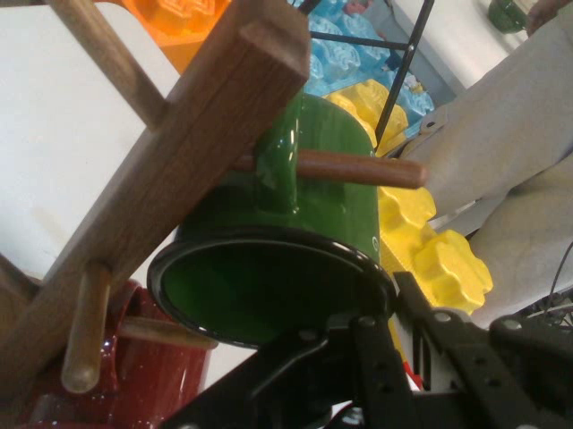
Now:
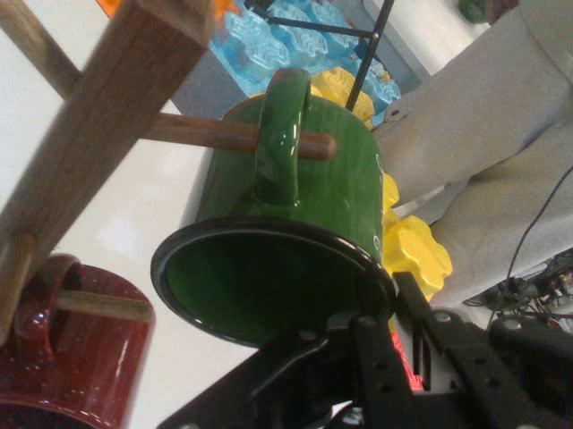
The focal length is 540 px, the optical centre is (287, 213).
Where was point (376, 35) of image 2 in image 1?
[411, 47]
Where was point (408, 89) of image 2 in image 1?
[444, 101]
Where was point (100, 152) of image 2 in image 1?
[186, 184]
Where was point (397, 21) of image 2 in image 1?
[429, 34]
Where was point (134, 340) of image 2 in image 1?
[193, 367]
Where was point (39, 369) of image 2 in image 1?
[105, 398]
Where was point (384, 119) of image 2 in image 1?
[419, 131]
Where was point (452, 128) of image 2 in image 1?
[490, 139]
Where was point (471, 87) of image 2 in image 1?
[509, 98]
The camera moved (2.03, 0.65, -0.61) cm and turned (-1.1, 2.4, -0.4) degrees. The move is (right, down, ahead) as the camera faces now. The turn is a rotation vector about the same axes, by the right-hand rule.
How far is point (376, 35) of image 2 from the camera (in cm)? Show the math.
Same point in image 1: (411, 47)
Lens distortion: small
Corrected for the turn = (411, 47) rotated by (1.1, -2.4, 0.4) degrees = (389, 38)
Parallax in x = 389 - 376 = 13 px
Pixels from centre = 389 - 287 = 102 px
Depth = (focal length * move right - pixels from centre * move ahead) / parallax = (540 * 2.03 - 102 * (-0.61)) / 13 = (1096.2 - (-62.22)) / 13 = 1158.42 / 13 = 89.1 cm
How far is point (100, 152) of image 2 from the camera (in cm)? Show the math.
Same point in image 1: (186, 184)
Lens distortion: small
Corrected for the turn = (186, 184) rotated by (1.1, -2.4, 0.4) degrees = (162, 172)
Parallax in x = 162 - 100 = 62 px
Pixels from centre = 162 - 287 = -125 px
Depth = (focal length * move right - pixels from centre * move ahead) / parallax = (540 * 2.03 - (-125) * (-0.61)) / 62 = (1096.2 - 76.25) / 62 = 1019.95 / 62 = 16.5 cm
